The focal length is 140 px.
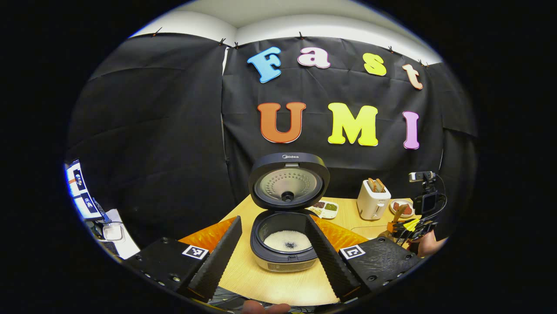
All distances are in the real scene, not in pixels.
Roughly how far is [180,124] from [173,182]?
38.3 centimetres

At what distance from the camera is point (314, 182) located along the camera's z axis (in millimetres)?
378

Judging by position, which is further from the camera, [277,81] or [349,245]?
[277,81]

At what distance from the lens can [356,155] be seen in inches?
30.80

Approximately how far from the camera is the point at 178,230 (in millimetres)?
634

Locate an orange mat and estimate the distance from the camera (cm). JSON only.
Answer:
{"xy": [204, 235], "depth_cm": 9.0}

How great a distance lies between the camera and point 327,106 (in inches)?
30.52

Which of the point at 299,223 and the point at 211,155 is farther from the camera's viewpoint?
the point at 211,155

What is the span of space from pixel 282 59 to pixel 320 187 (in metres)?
0.96

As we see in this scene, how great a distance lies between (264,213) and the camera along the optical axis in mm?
436

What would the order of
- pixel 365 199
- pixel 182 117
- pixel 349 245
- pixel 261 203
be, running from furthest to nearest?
pixel 182 117
pixel 365 199
pixel 261 203
pixel 349 245

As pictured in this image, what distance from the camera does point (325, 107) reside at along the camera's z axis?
782 mm

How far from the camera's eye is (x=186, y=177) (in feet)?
2.36

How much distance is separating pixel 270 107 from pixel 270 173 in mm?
663

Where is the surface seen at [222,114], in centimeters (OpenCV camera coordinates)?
(-39.3, -36.4, 89.1)

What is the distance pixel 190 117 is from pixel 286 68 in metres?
0.72

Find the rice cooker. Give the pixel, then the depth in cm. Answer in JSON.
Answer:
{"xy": [285, 244], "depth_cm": 39.1}

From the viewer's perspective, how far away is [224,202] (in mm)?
987

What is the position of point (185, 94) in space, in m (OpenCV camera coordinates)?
(-0.550, -0.441, 0.601)
